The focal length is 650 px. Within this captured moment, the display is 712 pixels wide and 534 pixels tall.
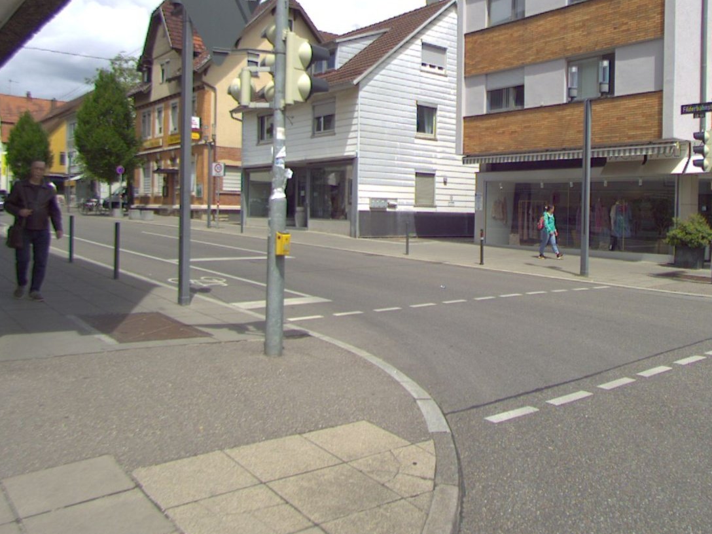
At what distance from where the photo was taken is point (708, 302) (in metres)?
10.2

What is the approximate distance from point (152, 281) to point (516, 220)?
50.6 ft

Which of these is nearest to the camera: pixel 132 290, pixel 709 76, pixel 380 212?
pixel 132 290

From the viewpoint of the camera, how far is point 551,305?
31.4ft

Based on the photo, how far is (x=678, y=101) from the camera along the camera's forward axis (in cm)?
1580

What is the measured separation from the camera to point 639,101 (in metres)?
16.7

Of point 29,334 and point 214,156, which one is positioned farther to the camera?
point 214,156

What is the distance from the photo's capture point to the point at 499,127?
67.9 feet

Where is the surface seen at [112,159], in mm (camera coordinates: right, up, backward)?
(-14732, 6353, -40538)

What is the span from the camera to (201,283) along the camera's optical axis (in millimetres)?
11266

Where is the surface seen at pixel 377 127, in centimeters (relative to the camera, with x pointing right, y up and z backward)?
(88, 539, -2566)

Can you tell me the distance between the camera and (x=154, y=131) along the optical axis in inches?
1711

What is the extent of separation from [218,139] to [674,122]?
27.3 m

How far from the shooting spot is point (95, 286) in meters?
10.1

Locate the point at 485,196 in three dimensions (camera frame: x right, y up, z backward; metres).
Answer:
(4.58, 2.40, -22.62)

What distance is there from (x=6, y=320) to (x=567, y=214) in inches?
842

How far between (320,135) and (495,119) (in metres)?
8.90

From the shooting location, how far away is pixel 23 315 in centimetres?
753

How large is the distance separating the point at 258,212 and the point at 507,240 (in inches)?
583

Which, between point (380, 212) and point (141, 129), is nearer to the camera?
point (380, 212)

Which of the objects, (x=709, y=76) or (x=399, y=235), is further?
(x=399, y=235)

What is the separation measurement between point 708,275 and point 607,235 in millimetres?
6339

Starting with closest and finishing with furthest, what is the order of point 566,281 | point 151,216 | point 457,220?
point 566,281 < point 457,220 < point 151,216
